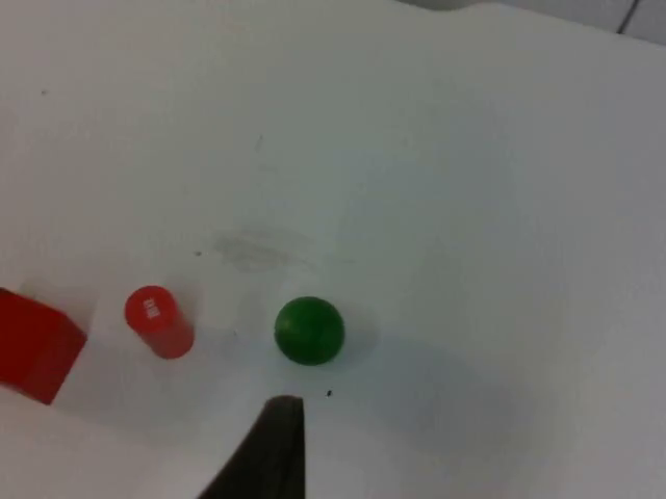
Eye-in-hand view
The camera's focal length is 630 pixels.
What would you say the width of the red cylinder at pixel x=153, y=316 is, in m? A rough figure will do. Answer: 0.03 m.
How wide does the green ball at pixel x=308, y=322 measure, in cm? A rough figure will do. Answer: 4 cm.
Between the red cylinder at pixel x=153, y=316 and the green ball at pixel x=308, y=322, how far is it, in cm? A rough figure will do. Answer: 9 cm.
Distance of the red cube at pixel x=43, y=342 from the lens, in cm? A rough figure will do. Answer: 36 cm.
